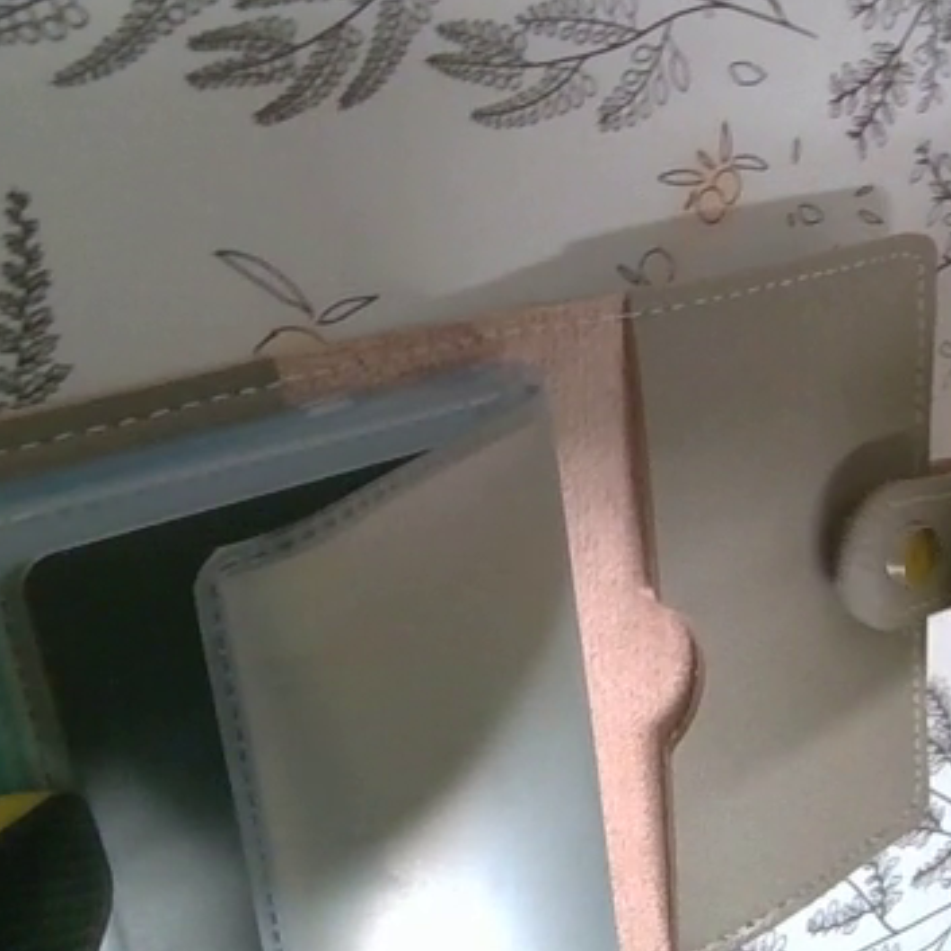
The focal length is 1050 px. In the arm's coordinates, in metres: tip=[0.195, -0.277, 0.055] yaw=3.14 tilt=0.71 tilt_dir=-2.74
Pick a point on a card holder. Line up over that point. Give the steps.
Card holder: pixel (394, 658)
Spot straight below the gripper: (459, 746)
Error right in the picture ~ -0.007 m
Error up in the picture ~ 0.012 m
Picture right, in the arm's axes = (cos(yaw), sin(yaw)) = (cos(3.14), sin(3.14)) = (-1.000, 0.002)
Picture up, in the arm's axes = (-sin(yaw), cos(yaw)) = (-0.002, -1.000)
Move = error right * picture right + error up * picture up = -0.007 * (-1.000, 0.002) + 0.012 * (-0.002, -1.000) = (0.007, -0.012) m
New position = tip + move = (0.195, -0.277) + (0.007, -0.012) = (0.202, -0.289) m
Length of the move = sqrt(0.007**2 + (-0.012)**2) = 0.014 m
Lined up before the move (within 0.02 m)? 0.014 < 0.02, so yes
